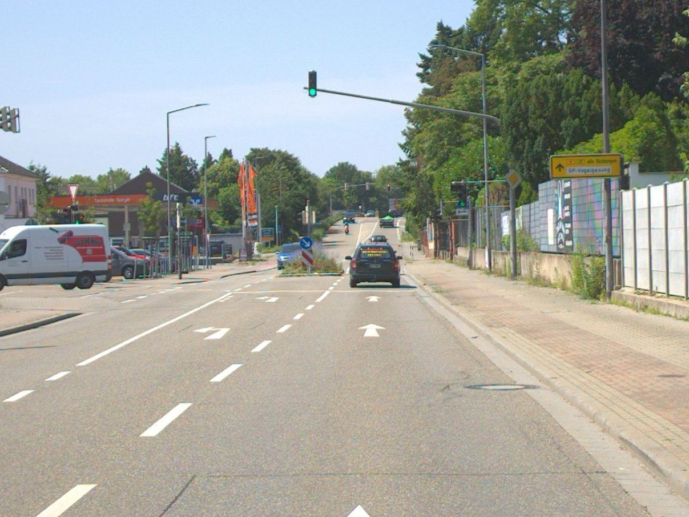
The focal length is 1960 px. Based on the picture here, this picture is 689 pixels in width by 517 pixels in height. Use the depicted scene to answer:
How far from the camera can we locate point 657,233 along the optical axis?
38.3 meters

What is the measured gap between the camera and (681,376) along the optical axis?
19.5 meters

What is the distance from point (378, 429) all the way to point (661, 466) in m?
3.14

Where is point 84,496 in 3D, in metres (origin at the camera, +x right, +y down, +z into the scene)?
(-1.54, 1.40, 11.62)

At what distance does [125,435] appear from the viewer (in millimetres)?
15203

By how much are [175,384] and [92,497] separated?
913cm

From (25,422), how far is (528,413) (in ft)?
14.2

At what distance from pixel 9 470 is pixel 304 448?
7.29 ft

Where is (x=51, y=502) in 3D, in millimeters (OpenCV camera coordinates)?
(-1701, 1409, 11411)

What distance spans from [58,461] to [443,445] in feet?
9.04

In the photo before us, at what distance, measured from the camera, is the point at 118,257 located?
257 feet

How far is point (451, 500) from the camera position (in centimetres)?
1128

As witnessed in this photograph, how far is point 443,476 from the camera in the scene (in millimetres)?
12476

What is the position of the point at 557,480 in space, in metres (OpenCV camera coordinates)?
(1.33, 1.37, 12.18)

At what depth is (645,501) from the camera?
1119cm

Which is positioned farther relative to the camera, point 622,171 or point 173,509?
point 622,171

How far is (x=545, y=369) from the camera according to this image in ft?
73.5

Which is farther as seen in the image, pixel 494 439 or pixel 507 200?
pixel 507 200

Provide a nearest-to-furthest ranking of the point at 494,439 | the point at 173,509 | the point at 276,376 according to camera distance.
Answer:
the point at 173,509, the point at 494,439, the point at 276,376

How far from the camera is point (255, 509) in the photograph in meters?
11.0

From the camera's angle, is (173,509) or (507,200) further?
(507,200)

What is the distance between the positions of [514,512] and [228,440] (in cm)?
448

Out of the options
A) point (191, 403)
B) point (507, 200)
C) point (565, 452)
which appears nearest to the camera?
point (565, 452)
